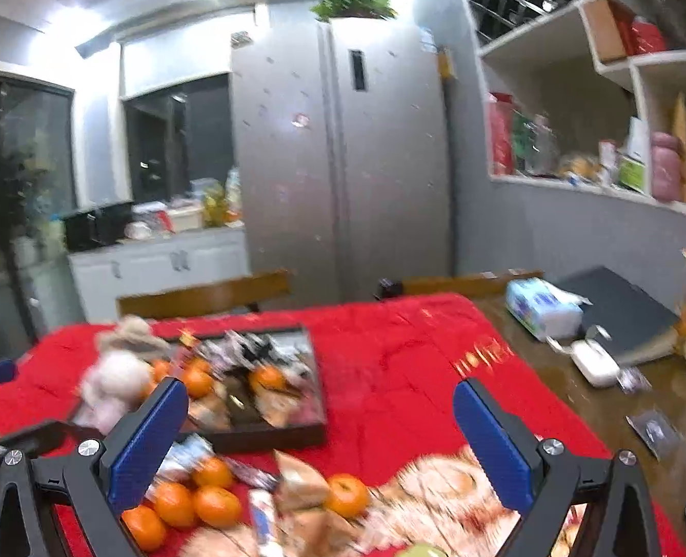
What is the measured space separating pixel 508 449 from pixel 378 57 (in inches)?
55.16

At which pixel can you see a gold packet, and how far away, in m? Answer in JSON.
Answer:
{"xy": [303, 483], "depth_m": 0.207}

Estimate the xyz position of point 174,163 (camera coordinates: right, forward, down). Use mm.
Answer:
(-1154, 1860, -810)

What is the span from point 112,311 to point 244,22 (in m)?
2.175

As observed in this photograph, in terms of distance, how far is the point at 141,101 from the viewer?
1.676m

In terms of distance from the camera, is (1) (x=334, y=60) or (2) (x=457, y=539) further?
(1) (x=334, y=60)

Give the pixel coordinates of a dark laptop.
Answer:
(624, 314)

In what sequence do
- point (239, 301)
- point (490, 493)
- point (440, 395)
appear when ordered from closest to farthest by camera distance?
point (490, 493), point (440, 395), point (239, 301)

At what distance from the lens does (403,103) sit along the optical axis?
1.150m

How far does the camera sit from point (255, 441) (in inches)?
10.34

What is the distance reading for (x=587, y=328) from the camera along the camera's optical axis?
414 millimetres

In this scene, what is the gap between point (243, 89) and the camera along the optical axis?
1.065 meters

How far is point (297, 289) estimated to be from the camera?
1347mm

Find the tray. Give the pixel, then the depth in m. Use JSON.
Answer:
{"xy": [270, 435], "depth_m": 0.263}

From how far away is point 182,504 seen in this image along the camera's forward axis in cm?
17.7

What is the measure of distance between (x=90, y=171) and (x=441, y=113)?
233.0cm

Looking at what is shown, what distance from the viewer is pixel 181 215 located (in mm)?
1632

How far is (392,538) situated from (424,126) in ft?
4.423

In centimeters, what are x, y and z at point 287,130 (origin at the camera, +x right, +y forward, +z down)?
(-20.9, 114.2, -58.6)

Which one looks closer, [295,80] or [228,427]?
[228,427]

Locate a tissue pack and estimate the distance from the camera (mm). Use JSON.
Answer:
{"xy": [544, 312], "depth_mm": 436}

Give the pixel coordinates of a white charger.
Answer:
(593,363)
